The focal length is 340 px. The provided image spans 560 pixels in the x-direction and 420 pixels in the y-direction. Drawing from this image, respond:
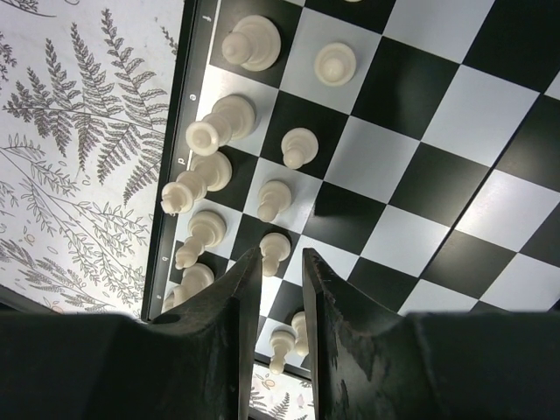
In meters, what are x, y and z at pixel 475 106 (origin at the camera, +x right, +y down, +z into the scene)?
(0.075, -0.042, 0.133)

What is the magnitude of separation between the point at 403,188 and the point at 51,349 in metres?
0.145

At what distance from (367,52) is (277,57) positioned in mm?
35

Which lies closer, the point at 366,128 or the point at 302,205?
the point at 366,128

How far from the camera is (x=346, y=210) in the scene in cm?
16.3

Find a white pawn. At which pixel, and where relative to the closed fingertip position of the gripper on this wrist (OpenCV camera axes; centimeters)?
(273, 249), offset (-0.3, -0.1, 2.5)

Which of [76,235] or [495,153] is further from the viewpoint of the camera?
[76,235]

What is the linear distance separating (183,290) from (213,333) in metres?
0.123

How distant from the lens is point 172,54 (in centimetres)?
16.1

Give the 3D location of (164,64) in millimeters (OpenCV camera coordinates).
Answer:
(-57, -72, 163)

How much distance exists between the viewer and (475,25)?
0.121m

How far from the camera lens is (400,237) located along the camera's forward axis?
0.539 feet

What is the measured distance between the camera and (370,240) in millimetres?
168

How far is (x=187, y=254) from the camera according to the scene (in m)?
0.154

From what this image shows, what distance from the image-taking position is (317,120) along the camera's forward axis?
0.146 m

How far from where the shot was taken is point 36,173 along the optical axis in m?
0.207

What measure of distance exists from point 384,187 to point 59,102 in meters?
0.175
